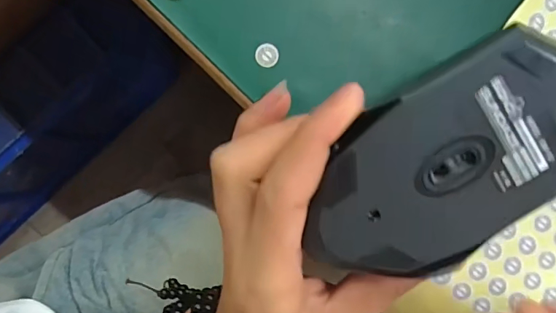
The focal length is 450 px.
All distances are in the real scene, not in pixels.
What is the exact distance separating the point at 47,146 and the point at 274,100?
0.566 m

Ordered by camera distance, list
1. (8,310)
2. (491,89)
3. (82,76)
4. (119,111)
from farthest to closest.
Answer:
(119,111) → (82,76) → (8,310) → (491,89)

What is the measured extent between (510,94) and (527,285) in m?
0.100

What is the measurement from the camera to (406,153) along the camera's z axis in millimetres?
160

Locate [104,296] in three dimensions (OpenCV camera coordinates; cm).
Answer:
(-12.4, 10.0, 31.6)

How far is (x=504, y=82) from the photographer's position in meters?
0.157

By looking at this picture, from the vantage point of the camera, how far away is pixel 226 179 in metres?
0.169

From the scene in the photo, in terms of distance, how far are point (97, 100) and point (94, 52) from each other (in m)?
0.087

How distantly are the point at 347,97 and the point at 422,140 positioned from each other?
31 mm

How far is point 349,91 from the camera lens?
6.13 inches

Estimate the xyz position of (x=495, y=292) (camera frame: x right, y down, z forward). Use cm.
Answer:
(9.8, 6.1, 20.8)

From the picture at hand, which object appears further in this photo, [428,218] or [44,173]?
[44,173]

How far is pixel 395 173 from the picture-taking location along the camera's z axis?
0.161m

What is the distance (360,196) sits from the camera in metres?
0.160

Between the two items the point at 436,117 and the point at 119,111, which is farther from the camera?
the point at 119,111

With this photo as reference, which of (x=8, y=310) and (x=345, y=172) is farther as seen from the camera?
(x=8, y=310)

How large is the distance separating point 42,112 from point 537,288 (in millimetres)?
567

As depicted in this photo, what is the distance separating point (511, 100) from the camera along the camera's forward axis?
158mm

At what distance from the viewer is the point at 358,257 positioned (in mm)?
163

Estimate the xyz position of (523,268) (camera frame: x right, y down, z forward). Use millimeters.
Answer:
(110, 51, 210)

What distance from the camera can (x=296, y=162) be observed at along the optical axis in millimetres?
157

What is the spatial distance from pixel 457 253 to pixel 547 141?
4.9 centimetres

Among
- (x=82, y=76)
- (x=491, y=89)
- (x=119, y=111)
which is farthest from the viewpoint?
(x=119, y=111)
